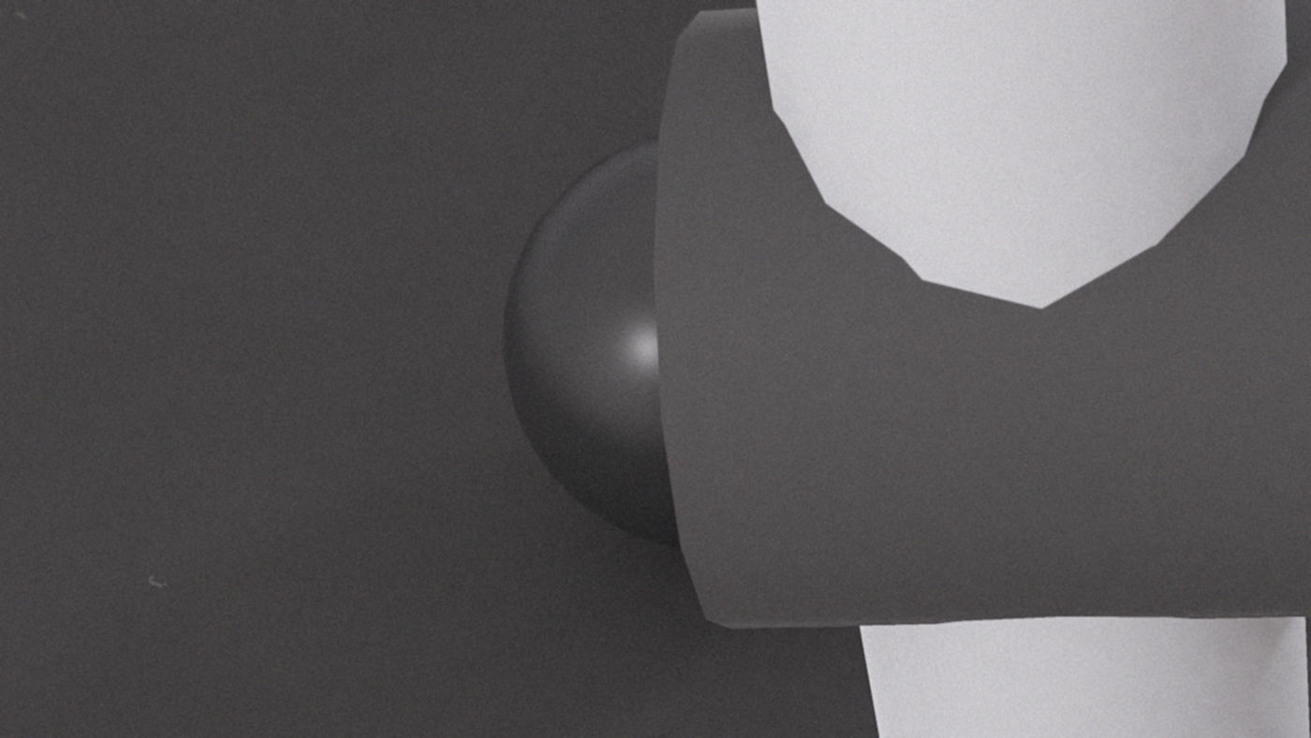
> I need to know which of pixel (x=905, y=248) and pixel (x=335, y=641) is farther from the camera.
Pixel (x=335, y=641)
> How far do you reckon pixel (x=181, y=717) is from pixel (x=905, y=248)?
0.255 meters
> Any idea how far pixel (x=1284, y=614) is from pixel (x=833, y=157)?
0.065 meters
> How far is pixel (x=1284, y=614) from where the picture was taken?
0.304 meters
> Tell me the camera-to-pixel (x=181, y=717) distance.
0.507 meters
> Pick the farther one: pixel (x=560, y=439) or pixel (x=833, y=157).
Pixel (x=560, y=439)
